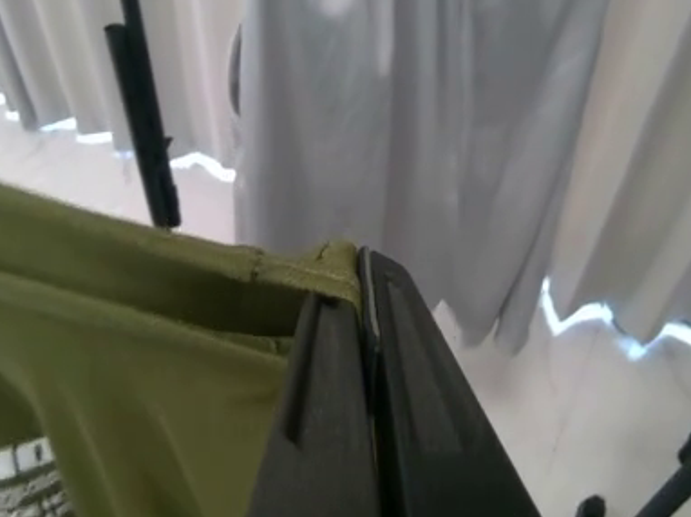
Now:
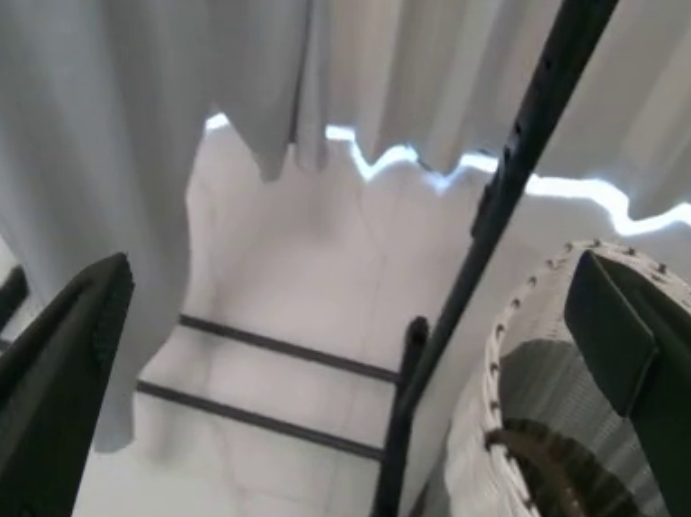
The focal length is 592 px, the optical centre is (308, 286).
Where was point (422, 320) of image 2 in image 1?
[599, 501]
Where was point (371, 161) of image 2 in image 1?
[563, 316]
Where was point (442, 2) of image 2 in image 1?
[663, 182]
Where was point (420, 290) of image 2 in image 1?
[600, 465]
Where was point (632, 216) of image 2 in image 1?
out of view
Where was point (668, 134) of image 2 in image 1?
out of view
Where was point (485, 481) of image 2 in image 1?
out of view
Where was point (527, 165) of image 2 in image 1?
out of view
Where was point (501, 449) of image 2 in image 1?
out of view
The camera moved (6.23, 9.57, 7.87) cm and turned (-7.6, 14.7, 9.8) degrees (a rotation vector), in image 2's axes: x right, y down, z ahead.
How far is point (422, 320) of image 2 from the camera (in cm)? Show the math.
Match in image 1: (599, 501)
Lens distortion: small
Corrected for the turn = (599, 501) rotated by (7.6, -14.7, -9.8) degrees = (444, 367)
Disparity in y = 367 - 320 = 47 px
Pixels from centre = 367 - 286 = 81 px
Depth = (focal length * move down - pixels from centre * move ahead) / disparity = (592 * 9.57 - 81 * 7.87) / 47 = (5665.44 - 637.47) / 47 = 5027.97 / 47 = 107.0 cm
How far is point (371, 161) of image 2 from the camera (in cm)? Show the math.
Match in image 1: (563, 316)
Lens distortion: small
Corrected for the turn = (563, 316) rotated by (7.6, -14.7, -9.8) degrees = (394, 209)
Disparity in y = 209 - 161 = 48 px
Pixels from centre = 209 - 286 = -77 px
Depth = (focal length * move down - pixels from centre * move ahead) / disparity = (592 * 9.57 - (-77) * 7.87) / 48 = (5665.44 - (-605.99)) / 48 = 6271.43 / 48 = 130.7 cm
